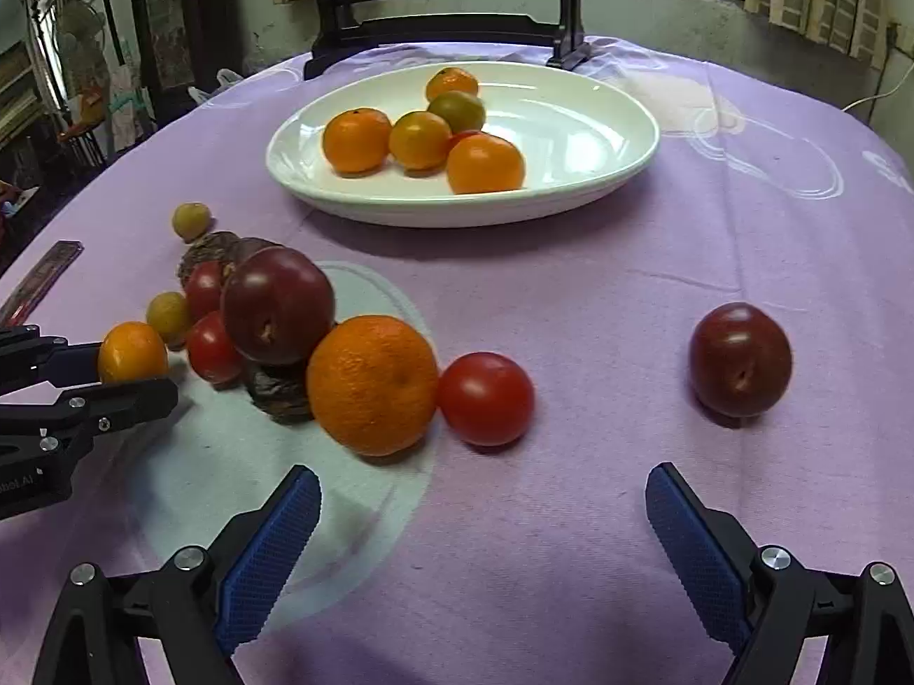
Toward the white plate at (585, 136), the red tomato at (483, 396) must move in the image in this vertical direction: up.
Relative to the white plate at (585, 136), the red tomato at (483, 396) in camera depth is closer.
